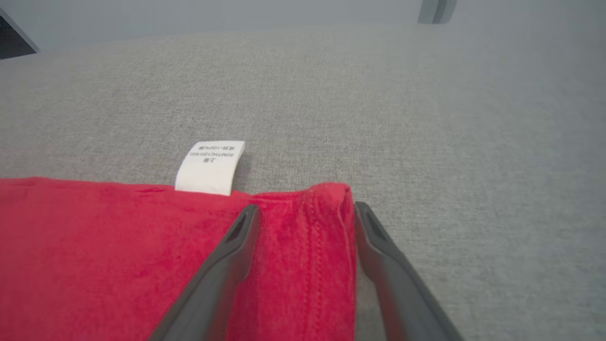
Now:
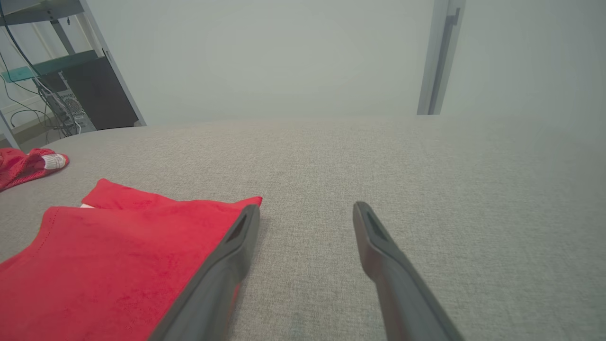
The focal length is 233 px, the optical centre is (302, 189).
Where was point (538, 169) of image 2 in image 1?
out of view
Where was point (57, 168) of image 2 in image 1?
out of view
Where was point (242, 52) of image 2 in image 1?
out of view
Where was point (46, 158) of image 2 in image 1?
out of view
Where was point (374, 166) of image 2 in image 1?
[337, 176]
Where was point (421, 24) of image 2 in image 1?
out of view
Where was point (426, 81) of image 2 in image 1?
out of view
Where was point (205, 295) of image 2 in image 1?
on the gripper
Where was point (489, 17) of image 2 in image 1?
out of view
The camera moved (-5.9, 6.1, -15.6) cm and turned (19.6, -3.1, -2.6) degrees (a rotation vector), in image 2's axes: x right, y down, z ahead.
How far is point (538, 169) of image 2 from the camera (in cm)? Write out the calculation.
Same point in image 1: out of view, so can't triangulate
Estimated depth ≈ 24.6 cm
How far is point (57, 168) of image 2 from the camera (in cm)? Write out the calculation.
Same point in image 1: out of view, so can't triangulate
Estimated depth ≈ 35.0 cm
